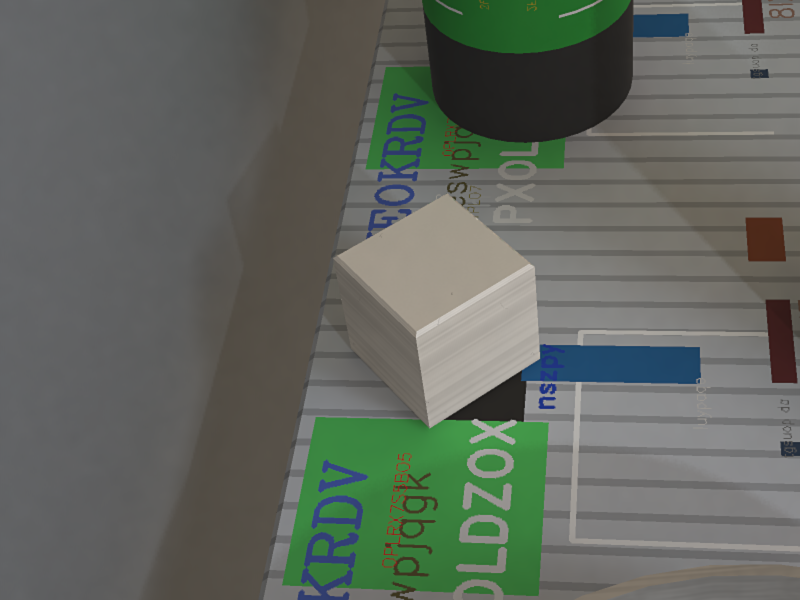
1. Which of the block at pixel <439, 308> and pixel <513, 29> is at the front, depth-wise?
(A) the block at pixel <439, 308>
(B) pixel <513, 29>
A
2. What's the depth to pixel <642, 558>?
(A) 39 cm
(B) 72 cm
A
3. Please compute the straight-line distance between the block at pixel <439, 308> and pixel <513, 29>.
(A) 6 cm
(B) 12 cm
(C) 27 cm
B
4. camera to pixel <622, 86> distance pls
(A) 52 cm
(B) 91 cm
A
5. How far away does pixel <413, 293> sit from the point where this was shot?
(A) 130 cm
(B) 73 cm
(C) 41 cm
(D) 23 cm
C
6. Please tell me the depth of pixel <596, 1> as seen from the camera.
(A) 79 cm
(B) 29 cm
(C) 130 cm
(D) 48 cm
D
